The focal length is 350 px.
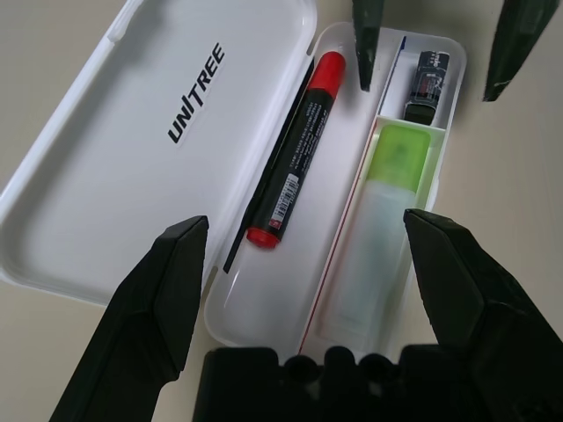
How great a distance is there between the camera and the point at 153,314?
76mm

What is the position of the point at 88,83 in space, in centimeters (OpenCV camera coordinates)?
(-6.7, -4.5, 11.8)

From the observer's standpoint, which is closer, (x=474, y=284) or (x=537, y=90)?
(x=474, y=284)

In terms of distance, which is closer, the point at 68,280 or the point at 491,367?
the point at 491,367

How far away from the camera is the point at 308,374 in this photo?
0.063m

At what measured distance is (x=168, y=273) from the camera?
87 millimetres

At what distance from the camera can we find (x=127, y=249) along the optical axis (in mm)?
140

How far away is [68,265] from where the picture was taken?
0.123 meters

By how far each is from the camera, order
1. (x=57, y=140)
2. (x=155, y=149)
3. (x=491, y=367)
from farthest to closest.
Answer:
(x=155, y=149) → (x=57, y=140) → (x=491, y=367)

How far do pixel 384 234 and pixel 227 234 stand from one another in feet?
0.252

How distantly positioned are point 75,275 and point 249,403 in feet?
0.325

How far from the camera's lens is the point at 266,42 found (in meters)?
0.187

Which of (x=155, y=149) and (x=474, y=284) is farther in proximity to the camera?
(x=155, y=149)

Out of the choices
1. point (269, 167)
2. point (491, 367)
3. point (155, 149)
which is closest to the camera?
point (491, 367)

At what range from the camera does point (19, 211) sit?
0.109 meters

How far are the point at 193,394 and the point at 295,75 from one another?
17.7 centimetres

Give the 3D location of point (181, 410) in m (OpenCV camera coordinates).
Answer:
(-0.047, 0.092, 0.160)

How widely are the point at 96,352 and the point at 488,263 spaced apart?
89 mm

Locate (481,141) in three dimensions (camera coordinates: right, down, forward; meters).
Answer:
(0.108, -0.039, 0.186)

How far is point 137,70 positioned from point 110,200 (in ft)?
0.170

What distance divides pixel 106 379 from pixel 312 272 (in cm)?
11.5

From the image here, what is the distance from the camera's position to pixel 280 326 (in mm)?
164

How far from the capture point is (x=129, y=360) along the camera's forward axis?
0.239 ft
